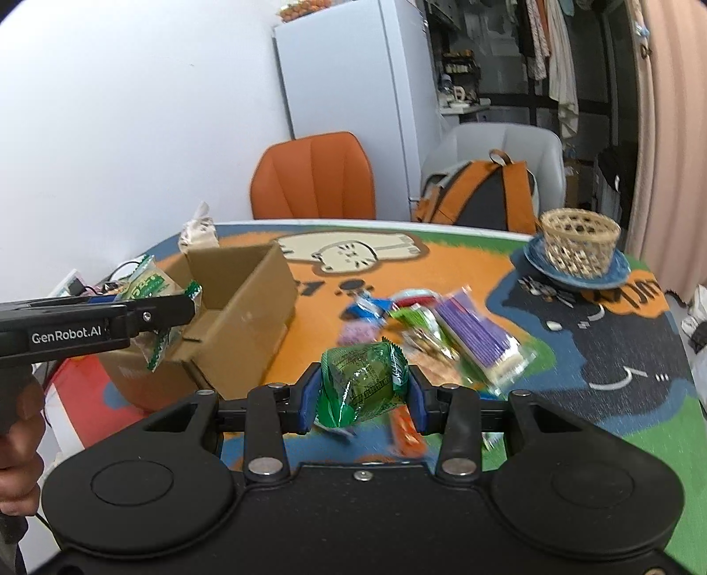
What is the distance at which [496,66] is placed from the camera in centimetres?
243.7

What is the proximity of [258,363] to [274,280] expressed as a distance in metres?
0.10

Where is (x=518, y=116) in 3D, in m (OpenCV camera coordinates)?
(1.496, -1.682, 2.605)

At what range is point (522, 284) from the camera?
40.9cm

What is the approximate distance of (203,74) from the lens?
2.820 feet

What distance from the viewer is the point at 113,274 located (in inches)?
28.15

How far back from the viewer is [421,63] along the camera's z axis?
3.664 ft

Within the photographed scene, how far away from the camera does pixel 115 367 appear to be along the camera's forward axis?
9.93 inches

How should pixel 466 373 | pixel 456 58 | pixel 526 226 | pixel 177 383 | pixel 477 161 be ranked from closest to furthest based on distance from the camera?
1. pixel 177 383
2. pixel 466 373
3. pixel 526 226
4. pixel 477 161
5. pixel 456 58

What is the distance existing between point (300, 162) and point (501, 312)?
106.3 cm

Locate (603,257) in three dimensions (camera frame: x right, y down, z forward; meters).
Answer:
(0.306, -0.043, 0.336)

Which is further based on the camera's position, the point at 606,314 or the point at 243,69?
the point at 243,69

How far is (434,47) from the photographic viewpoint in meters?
2.34

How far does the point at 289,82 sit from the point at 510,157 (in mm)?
931

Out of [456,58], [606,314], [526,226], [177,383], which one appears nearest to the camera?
[177,383]

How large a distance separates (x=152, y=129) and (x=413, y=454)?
1066 millimetres

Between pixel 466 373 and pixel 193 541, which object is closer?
pixel 193 541

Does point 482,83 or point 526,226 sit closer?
point 526,226

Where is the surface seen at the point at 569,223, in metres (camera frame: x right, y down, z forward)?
(0.311, -0.103, 0.418)

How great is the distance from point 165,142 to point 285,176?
1.637 feet

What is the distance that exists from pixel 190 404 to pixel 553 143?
96.2cm

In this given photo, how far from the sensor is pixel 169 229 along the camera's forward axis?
0.91 meters

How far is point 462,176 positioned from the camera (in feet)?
2.81
